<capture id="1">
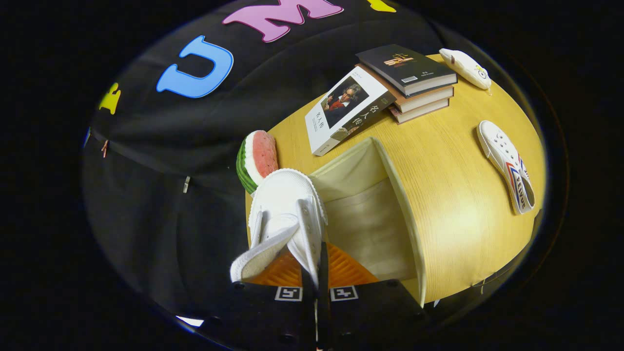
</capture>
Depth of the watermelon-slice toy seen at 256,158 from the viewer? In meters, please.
0.456 m
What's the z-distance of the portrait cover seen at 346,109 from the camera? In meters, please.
0.336 m
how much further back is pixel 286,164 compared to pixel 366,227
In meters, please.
0.216 m
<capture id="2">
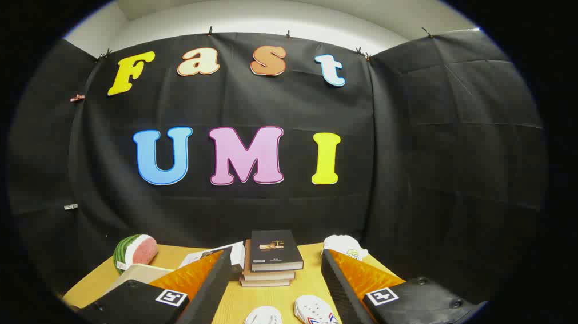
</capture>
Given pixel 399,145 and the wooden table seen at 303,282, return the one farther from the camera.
pixel 399,145
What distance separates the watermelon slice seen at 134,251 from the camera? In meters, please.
0.420 m
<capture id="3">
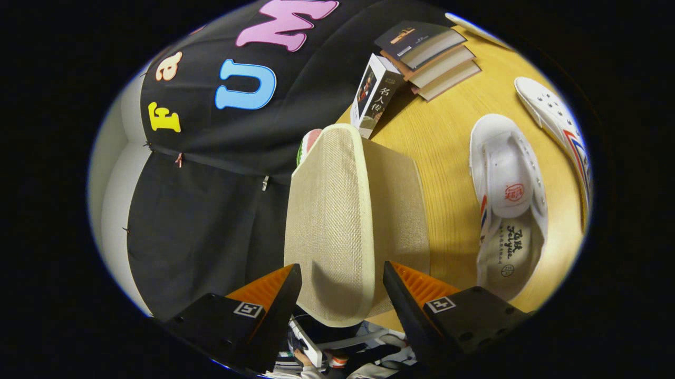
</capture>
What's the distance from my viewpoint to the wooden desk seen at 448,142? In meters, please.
0.240 m
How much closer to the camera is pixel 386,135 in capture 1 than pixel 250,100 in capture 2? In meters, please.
0.514 m
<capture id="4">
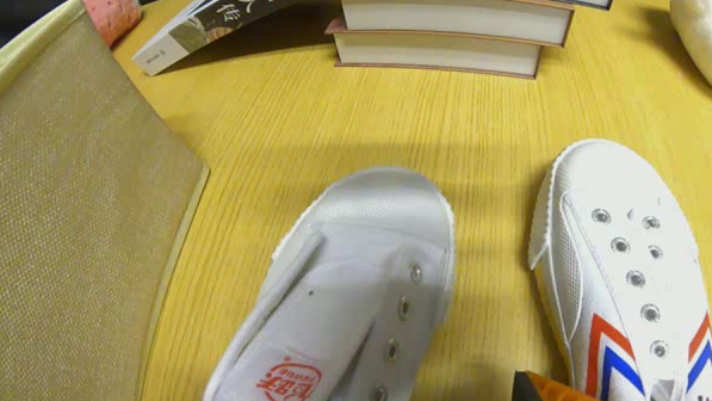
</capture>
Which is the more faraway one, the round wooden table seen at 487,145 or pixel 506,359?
the round wooden table seen at 487,145
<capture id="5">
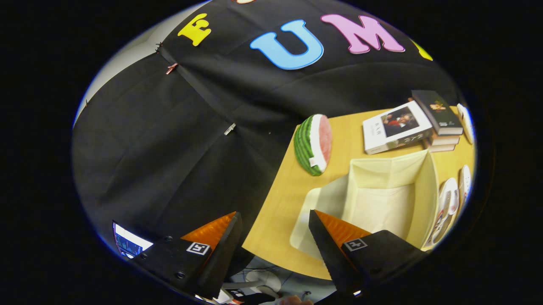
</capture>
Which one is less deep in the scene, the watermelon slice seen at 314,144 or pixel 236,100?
the watermelon slice seen at 314,144
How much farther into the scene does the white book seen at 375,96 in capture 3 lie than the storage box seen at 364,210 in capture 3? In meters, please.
0.145 m
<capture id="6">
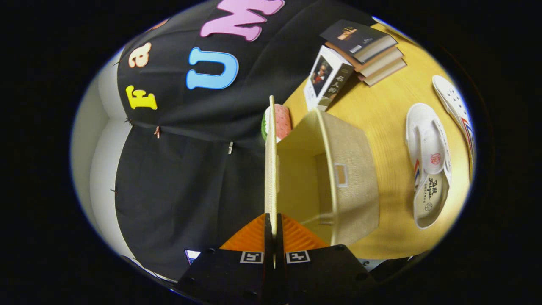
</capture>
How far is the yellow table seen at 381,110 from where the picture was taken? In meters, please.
0.247 m
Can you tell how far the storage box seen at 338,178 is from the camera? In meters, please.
0.170 m
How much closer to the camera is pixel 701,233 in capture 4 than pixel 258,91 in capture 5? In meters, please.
0.534 m
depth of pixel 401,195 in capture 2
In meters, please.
0.924 m
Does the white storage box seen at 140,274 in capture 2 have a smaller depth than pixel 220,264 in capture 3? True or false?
true
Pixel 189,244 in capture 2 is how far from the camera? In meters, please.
0.783 m
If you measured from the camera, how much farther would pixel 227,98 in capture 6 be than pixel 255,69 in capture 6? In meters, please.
0.178 m
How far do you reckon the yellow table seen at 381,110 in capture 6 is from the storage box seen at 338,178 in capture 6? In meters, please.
0.253 m
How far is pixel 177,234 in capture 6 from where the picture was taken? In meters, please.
0.779 m
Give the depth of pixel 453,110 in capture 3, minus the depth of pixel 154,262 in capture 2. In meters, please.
-0.285 m
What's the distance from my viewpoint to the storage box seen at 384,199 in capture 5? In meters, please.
0.281 m
